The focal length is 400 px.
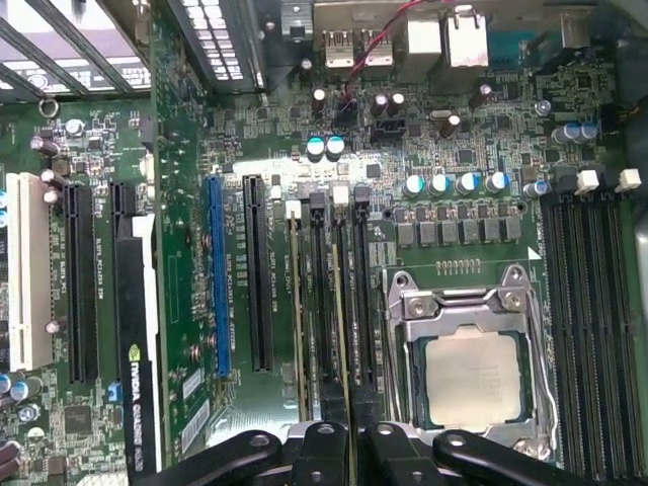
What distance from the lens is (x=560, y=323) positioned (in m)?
0.192

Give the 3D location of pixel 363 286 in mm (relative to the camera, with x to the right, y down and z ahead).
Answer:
(20, 18, 190)

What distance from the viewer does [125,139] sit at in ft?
0.628

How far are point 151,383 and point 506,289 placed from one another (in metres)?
0.157

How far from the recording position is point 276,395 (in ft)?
0.614

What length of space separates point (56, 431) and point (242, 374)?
8.9cm

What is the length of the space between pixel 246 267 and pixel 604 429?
0.188 metres

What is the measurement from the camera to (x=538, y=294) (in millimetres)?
195

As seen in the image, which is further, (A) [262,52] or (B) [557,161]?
(B) [557,161]

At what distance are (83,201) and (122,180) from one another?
1.9 cm

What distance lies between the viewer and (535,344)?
0.190 meters

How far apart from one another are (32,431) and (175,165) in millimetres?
148

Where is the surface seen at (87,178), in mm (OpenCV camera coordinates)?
(-112, -34, 190)

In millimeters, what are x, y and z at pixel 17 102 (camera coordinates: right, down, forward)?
(-146, -70, 190)

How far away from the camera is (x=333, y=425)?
0.393ft

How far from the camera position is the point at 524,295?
190 millimetres

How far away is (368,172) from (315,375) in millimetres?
99

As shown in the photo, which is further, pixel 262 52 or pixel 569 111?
pixel 569 111

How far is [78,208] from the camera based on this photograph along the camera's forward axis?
18.0cm

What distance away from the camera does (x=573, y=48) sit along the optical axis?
177 mm
